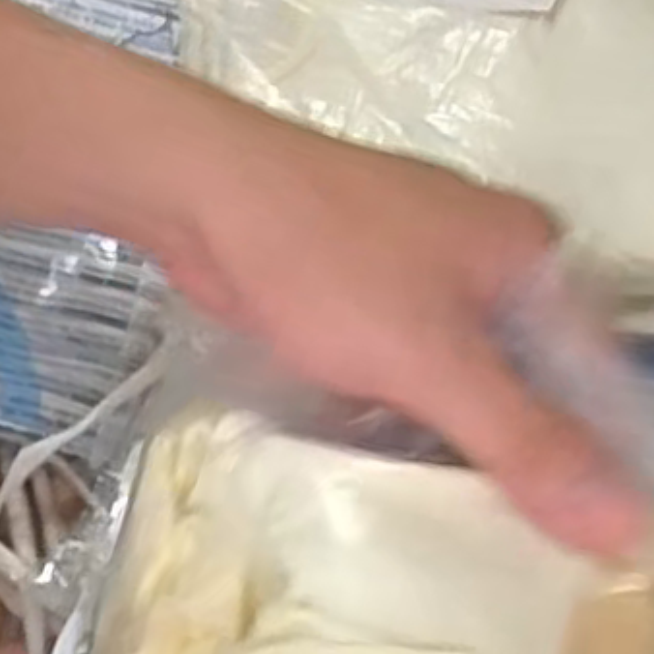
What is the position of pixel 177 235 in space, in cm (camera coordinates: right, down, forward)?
(-3.5, -2.2, 28.5)

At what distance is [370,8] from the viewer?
0.45 m

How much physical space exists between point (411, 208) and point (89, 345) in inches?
9.07

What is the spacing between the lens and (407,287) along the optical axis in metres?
0.27

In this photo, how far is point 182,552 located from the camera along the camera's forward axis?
0.971ft

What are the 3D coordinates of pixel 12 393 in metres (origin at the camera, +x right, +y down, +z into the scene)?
(-0.118, 0.025, 0.457)

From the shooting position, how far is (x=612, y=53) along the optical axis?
1.384 feet

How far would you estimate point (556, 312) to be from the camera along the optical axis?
265 mm

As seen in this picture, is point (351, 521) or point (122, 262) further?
point (122, 262)

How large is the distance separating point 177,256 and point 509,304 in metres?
0.08

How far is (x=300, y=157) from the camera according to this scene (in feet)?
0.91

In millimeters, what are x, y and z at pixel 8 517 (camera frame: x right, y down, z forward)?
(-122, 72, 471)

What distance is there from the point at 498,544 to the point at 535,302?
5.2cm

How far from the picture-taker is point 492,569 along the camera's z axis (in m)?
0.26

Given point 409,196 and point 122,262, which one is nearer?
point 409,196

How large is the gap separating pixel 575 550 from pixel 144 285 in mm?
260

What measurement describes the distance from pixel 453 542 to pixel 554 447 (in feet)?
0.10

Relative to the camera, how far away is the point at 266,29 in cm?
45.0

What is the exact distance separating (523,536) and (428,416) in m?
0.03

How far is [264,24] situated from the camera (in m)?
0.45
